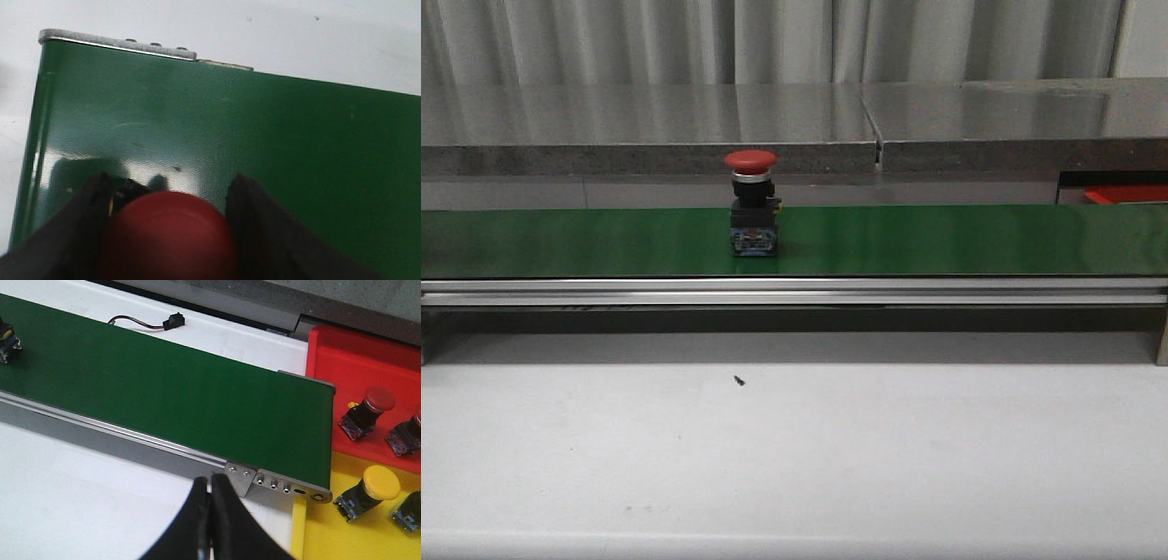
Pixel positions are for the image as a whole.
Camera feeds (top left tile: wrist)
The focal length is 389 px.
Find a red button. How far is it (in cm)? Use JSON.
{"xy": [168, 256], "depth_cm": 10.4}
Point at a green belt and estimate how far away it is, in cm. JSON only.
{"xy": [297, 141], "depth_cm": 20.9}
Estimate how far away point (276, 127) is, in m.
0.208
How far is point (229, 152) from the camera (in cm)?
20.2
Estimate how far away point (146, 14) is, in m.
0.279
